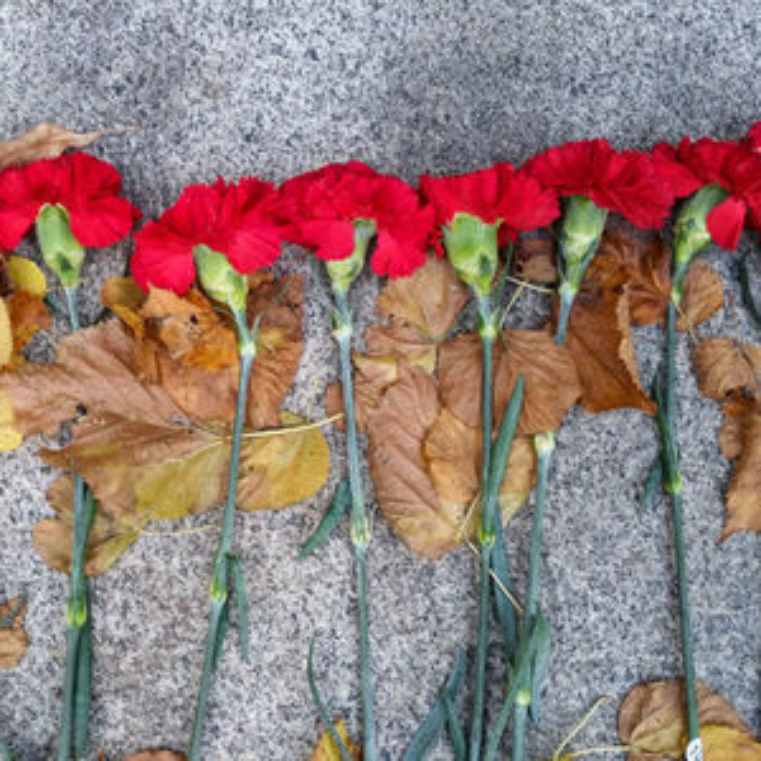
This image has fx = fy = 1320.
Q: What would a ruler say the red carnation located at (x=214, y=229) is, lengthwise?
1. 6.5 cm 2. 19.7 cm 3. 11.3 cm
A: 1. 6.5 cm
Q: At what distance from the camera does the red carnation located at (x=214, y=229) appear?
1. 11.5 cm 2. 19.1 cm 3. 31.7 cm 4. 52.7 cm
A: 4. 52.7 cm
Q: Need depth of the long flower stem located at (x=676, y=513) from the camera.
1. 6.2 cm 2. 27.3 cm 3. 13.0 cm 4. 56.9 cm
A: 4. 56.9 cm
